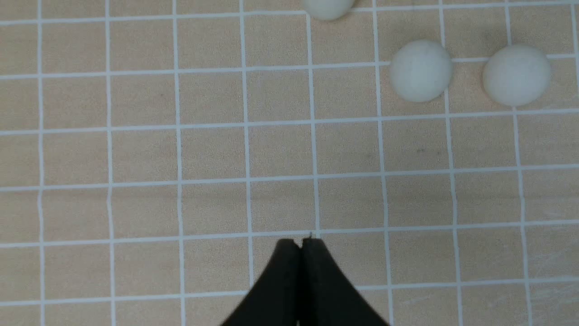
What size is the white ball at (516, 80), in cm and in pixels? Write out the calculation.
Physical size ≈ 3.8 cm
Endpoints: (516, 45), (516, 105)
Apparent size = 105 − 45 = 60 px
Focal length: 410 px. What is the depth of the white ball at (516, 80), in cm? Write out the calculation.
Distance from the camera = focal length × physical size ÷ apparent size = 410 × 3.8 ÷ 60 = 26.0 cm
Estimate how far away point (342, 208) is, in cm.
28.6
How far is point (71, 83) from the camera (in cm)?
28.9
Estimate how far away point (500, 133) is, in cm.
29.0
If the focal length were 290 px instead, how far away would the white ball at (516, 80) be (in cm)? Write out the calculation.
Distance from the camera = focal length × physical size ÷ apparent size = 290 × 3.8 ÷ 60 = 18.4 cm
